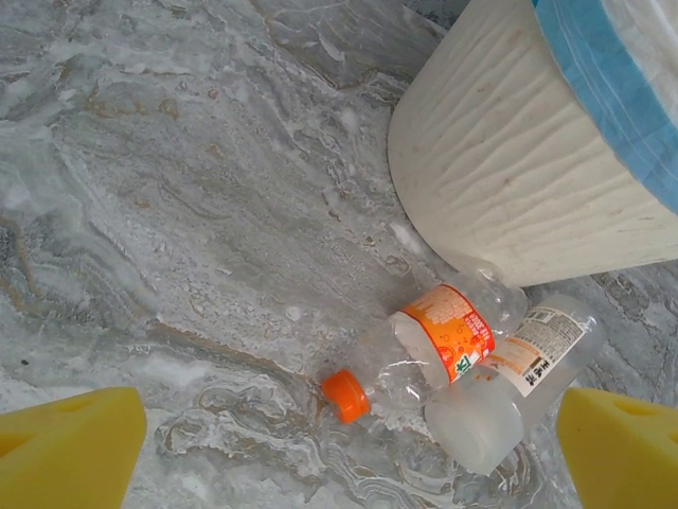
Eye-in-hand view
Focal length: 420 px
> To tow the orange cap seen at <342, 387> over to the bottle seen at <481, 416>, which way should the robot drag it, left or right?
Right.
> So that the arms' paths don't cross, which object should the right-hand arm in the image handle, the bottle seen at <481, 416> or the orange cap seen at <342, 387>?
The bottle.
